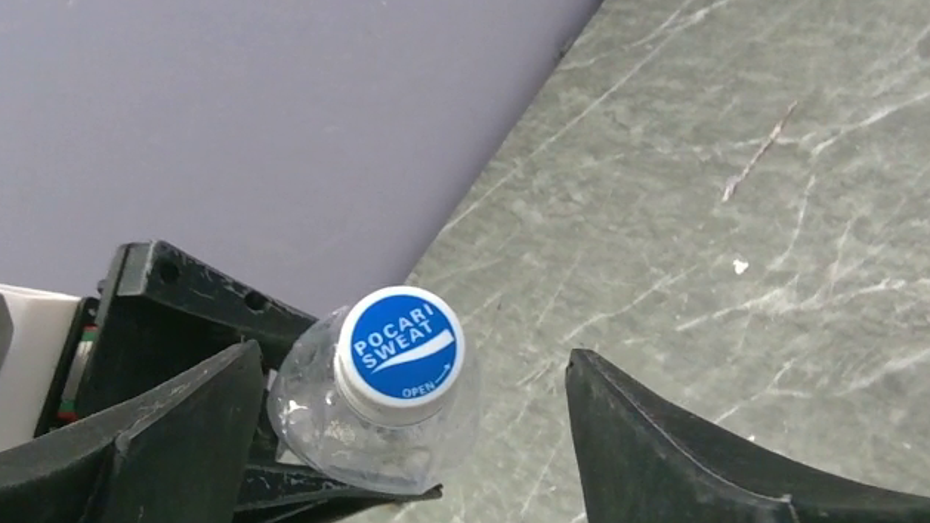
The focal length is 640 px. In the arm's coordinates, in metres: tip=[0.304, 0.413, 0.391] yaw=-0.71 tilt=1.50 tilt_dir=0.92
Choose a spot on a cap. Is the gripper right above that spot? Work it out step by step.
Cap: pixel (399, 337)
Where the gripper would land: (411, 359)
Gap right in the image ≈ 0.000 m
Gap up in the image ≈ 0.004 m
Image right, in the arm's axes = (cos(yaw), sin(yaw)) = (cos(-0.71), sin(-0.71)) = (0.758, -0.652)
Image up, in the arm's axes = (-sin(yaw), cos(yaw)) = (0.652, 0.758)
Move = gap right × image right + gap up × image up = 0.000 × (0.758, -0.652) + 0.004 × (0.652, 0.758) = (0.003, 0.003) m
Goal = tip + move = (0.304, 0.413) + (0.003, 0.003) = (0.307, 0.416) m
Distance to move = √(0.003² + 0.003²) = 0.004 m
Lined up (within 0.02 m)? 0.004 < 0.02, so yes
